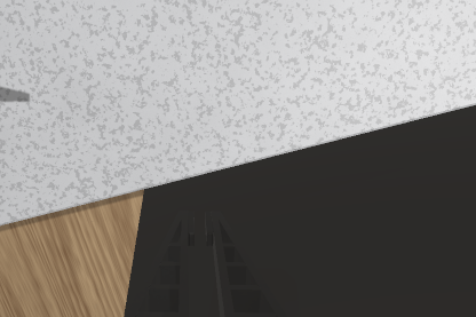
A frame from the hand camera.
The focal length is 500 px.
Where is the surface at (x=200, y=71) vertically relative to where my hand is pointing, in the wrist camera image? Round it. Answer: Up 3 centimetres.
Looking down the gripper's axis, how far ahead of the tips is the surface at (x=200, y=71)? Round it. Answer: 15 centimetres.
